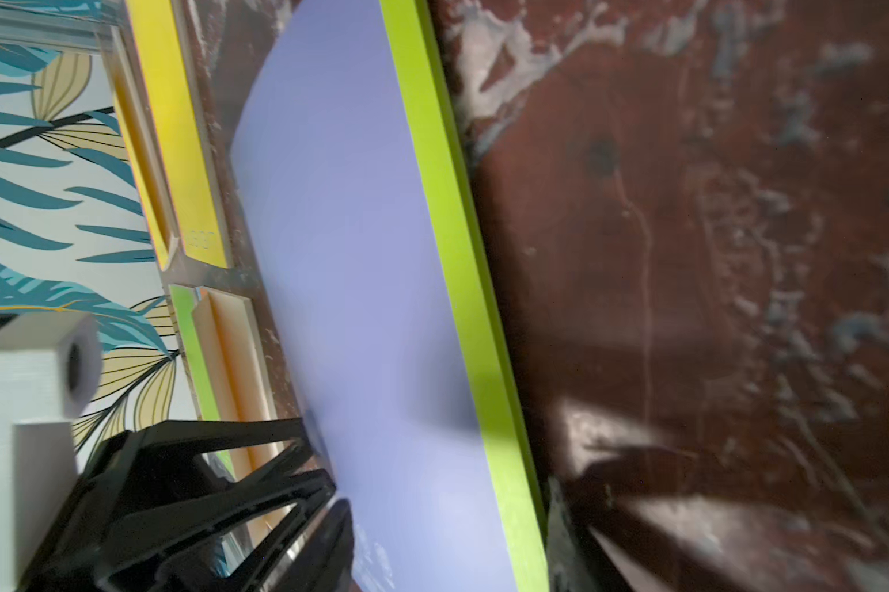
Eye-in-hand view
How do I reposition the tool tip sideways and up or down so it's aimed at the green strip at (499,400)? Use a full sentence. To line the gripper up with the green strip at (499,400), it should move 1.3 centimeters right and 2.2 centimeters up.
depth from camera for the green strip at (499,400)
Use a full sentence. The green strip at (499,400) appears at a camera distance of 9.8 centimeters.
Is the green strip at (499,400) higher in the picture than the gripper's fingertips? Yes.
